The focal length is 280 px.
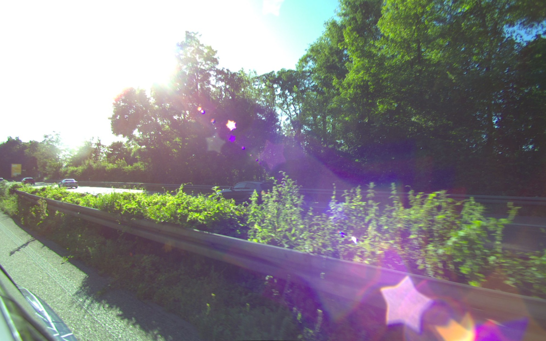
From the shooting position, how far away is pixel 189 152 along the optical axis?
27409mm

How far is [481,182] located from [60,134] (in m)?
89.1

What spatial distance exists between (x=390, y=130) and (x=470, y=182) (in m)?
4.82

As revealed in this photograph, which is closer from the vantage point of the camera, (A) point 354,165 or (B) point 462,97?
(B) point 462,97

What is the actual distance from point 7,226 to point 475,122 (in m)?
23.4

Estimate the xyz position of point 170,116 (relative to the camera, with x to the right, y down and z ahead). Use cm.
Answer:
(-1141, -601, 3283)

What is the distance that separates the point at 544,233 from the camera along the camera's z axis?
27.4 ft

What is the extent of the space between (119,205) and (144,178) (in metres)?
22.1

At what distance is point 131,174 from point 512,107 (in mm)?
43217

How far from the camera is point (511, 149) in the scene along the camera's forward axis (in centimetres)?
1520

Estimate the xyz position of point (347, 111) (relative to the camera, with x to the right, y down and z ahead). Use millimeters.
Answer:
(5124, -3649, 18455)

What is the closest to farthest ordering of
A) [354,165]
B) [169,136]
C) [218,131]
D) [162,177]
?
1. [354,165]
2. [218,131]
3. [162,177]
4. [169,136]

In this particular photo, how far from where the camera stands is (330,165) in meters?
19.0

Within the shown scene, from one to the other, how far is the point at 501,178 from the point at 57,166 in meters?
90.5

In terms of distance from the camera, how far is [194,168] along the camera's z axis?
100 feet

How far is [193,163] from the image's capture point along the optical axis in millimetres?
30708

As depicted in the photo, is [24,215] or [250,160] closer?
[24,215]

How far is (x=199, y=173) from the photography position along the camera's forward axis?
28.2 metres

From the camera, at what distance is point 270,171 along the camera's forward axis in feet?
85.2

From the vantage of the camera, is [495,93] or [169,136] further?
[169,136]

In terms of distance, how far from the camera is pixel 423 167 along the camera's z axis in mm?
15935

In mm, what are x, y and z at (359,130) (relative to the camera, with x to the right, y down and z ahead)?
(5869, -2451, 18363)

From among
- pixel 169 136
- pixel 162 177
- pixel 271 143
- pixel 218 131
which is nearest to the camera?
pixel 271 143
